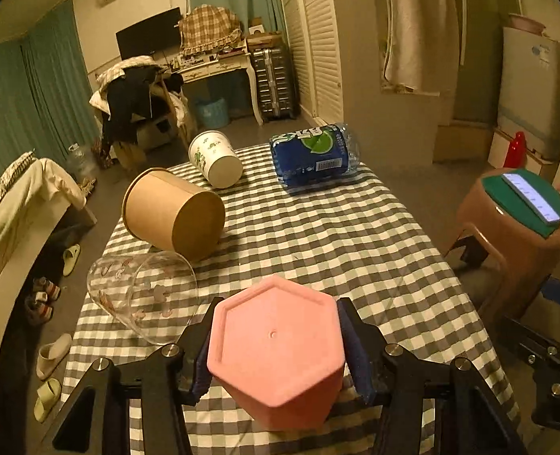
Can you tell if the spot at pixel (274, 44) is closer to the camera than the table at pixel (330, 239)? No.
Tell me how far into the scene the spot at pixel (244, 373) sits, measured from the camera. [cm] 7.0 cm.
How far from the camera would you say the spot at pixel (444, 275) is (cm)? 18.4 cm.
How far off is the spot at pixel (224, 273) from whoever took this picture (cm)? 23.0 cm.
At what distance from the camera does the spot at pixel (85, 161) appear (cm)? 195.4 cm.
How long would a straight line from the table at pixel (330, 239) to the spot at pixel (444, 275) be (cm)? 11.7 cm.
